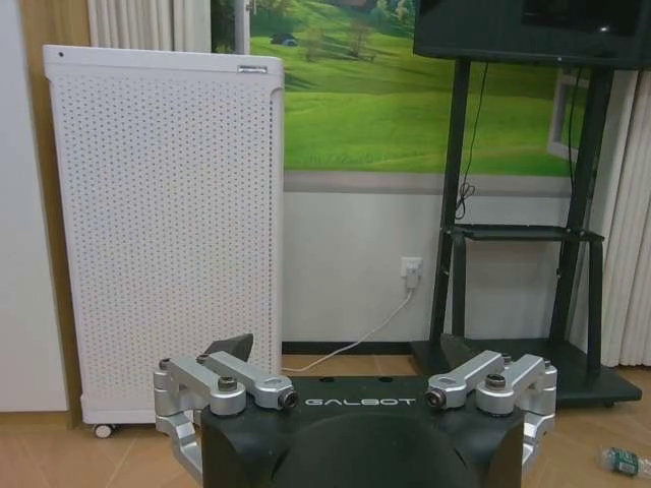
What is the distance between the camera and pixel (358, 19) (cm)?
I'd say 143.2 cm.
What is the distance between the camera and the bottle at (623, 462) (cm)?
I'd say 108.6 cm.
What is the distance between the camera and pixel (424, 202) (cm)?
I'd say 159.9 cm.
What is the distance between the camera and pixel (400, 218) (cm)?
I'd say 160.8 cm.
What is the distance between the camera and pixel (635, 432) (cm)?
I'd say 127.5 cm.
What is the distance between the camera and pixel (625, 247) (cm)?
I'd say 153.2 cm.
